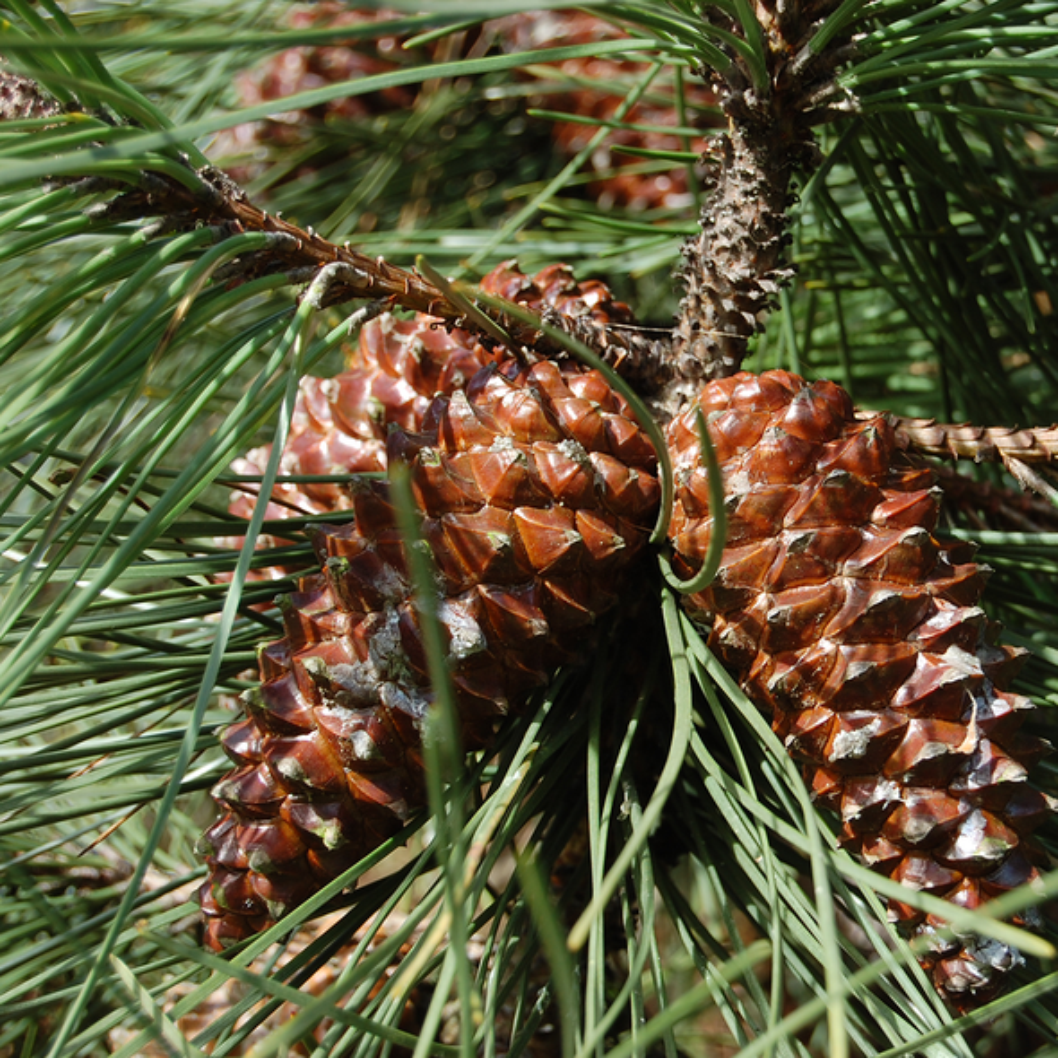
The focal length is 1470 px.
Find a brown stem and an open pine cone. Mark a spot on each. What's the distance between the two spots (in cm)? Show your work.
Brown stem: pixel (370, 271), depth ≈ 27.2 cm
Open pine cone: pixel (357, 628), depth ≈ 25.8 cm
Offset across the image ≈ 6.5 cm
Depth offset = 27.2 − 25.8 = 1.4 cm
Total distance = √(offset across the image² + depth offset²) = √(6.5² + 1.4²) = 6.6 cm
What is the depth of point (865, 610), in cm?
25.2
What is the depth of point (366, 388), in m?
0.313
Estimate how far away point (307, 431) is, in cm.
32.8
